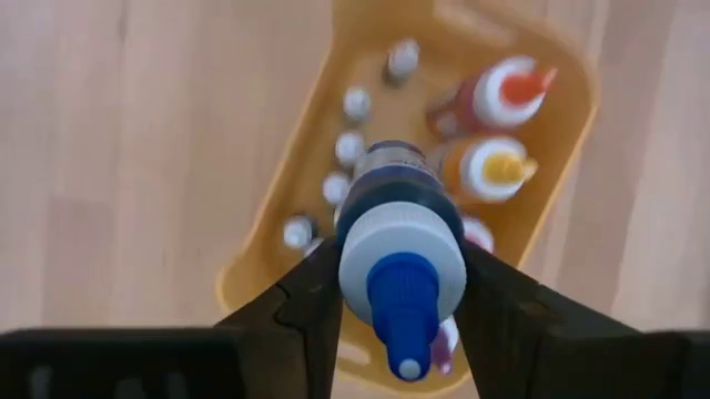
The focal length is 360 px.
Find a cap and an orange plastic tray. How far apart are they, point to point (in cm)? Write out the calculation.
Cap: at (403, 280), depth ≈ 7.3 cm
Orange plastic tray: at (467, 37), depth ≈ 20.3 cm
Offset in the image plane ≈ 12.1 cm
Depth offset = 20.3 - 7.3 = 13.0 cm
Total distance = √(offset in the image plane² + depth offset²) = √(12.1² + 13.0²) = 17.8 cm
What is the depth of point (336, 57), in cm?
22.0
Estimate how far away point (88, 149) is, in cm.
24.9
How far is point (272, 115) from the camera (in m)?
0.252
